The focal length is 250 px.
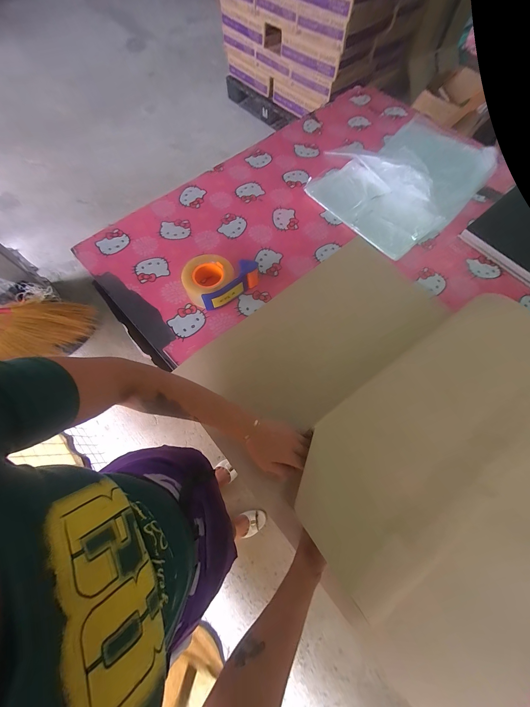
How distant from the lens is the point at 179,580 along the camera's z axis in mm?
315

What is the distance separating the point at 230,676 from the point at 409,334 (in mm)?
655

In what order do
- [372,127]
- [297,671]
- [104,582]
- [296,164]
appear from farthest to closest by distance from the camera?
[297,671] > [372,127] > [296,164] > [104,582]

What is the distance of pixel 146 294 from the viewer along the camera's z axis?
0.618 meters

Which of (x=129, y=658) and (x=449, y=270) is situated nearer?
(x=129, y=658)

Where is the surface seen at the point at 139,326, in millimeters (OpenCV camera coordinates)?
(-295, -63, 595)

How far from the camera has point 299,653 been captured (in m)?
1.068

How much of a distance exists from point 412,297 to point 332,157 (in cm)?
55.6

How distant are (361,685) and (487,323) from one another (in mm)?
1525

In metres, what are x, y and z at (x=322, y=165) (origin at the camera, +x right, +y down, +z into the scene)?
(0.184, -0.603, 0.815)

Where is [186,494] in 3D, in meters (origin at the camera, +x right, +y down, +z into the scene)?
(-0.138, 0.250, 0.448)

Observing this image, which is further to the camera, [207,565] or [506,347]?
[506,347]

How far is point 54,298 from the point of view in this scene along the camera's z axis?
123.5 cm

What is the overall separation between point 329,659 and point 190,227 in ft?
5.758

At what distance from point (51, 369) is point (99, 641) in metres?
0.226

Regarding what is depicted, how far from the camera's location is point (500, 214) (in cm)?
70.8

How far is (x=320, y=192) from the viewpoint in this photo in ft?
2.507

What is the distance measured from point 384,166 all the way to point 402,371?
618 mm

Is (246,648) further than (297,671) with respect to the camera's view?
No

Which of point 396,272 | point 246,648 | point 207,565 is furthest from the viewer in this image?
point 396,272

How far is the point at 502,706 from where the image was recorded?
40.4 centimetres

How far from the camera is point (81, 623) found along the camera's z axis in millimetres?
175

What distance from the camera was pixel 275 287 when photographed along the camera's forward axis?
0.643 meters
